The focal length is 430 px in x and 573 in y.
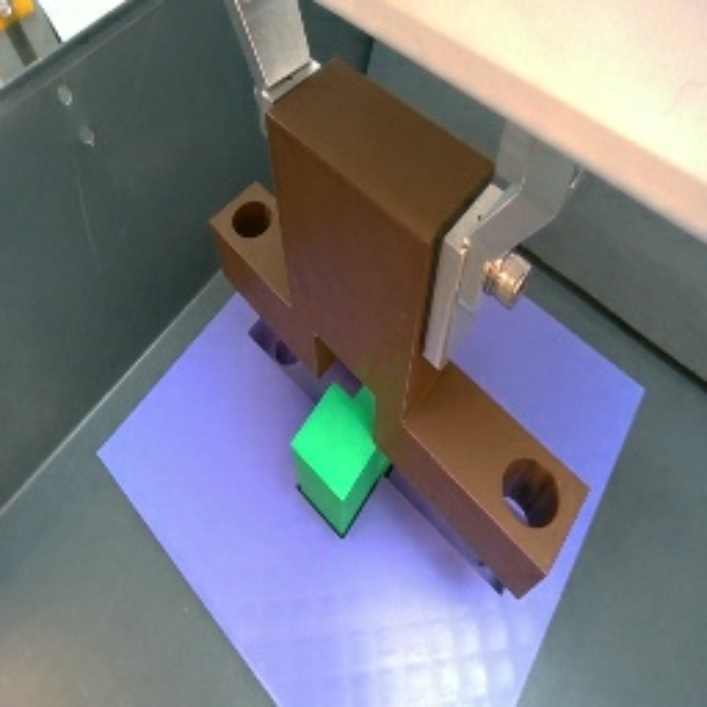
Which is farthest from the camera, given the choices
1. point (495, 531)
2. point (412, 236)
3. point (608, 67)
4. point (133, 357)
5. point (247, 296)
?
point (133, 357)

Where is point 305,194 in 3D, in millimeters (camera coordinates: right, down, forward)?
(-12, -37, 133)

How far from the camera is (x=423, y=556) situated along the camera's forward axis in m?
0.22

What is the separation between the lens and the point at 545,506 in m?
0.16

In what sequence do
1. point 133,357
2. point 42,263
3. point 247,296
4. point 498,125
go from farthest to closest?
point 498,125
point 133,357
point 42,263
point 247,296

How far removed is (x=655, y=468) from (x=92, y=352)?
1.295 feet

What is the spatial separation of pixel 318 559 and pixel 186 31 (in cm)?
26.2

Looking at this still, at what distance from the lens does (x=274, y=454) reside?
243mm

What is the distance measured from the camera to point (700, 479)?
291 mm

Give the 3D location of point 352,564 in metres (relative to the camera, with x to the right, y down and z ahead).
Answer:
(0.003, 0.082, 0.221)

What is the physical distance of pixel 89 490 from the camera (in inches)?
11.34

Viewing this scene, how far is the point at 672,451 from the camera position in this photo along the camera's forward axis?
0.30 metres

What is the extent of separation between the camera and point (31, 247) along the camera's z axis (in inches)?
9.92

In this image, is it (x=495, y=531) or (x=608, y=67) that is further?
(x=495, y=531)

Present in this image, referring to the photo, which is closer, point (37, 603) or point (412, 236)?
point (412, 236)

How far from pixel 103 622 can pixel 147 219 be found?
0.648 feet

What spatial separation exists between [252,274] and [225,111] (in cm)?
16.8

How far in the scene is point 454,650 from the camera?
8.08 inches

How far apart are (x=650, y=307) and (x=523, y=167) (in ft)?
0.95

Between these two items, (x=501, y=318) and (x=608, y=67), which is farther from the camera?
(x=501, y=318)

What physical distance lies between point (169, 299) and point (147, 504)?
0.14m

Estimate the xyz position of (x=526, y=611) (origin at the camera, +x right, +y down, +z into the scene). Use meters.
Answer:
(0.089, 0.096, 0.211)

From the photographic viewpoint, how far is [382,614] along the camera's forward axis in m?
0.21
